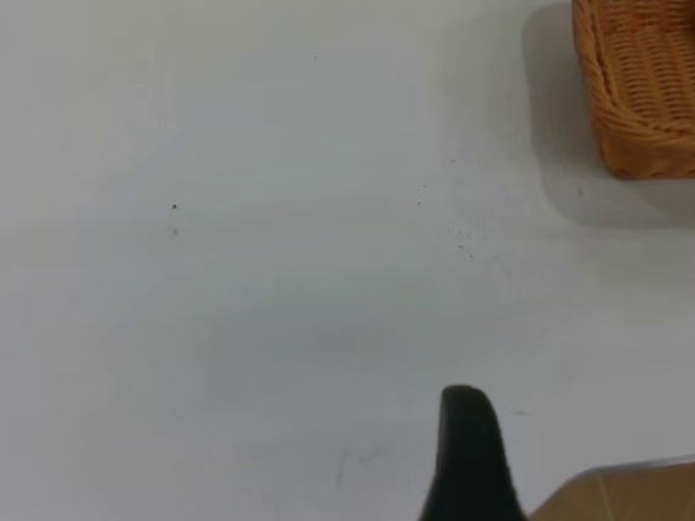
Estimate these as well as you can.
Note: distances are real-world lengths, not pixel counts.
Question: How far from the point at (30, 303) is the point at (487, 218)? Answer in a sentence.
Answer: distance from the point at (487, 218) to the point at (30, 303) is roughly 29.7 cm

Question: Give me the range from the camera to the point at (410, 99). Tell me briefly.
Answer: The camera depth at the point at (410, 99) is 53.9 cm.

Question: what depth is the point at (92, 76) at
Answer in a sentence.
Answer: From the viewpoint of this photo, the point at (92, 76) is 54.9 cm away.

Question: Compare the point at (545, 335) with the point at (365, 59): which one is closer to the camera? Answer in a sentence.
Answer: Of the point at (365, 59) and the point at (545, 335), the one nearer the lens is the point at (545, 335).

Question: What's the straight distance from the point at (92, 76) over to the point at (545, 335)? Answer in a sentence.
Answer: The point at (545, 335) lies at a distance from the point at (92, 76) of about 37.1 cm.

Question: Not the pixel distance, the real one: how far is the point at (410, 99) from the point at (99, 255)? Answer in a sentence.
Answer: distance from the point at (410, 99) to the point at (99, 255) is roughly 24.3 cm

